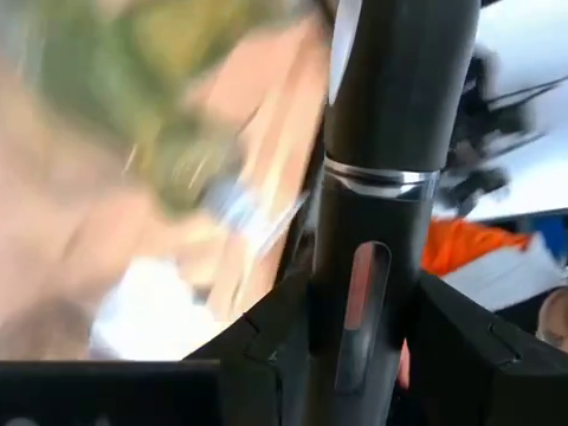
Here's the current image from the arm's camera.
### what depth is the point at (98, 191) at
349 mm.

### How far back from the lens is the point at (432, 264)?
791 mm.

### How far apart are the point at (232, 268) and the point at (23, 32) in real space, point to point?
298 mm.

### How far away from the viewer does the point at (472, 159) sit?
739 mm.

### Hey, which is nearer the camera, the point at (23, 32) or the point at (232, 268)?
The point at (23, 32).

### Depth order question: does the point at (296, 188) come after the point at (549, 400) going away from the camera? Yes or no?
Yes.

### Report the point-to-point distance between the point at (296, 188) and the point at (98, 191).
328 mm.

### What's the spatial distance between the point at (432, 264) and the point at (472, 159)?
231 mm.

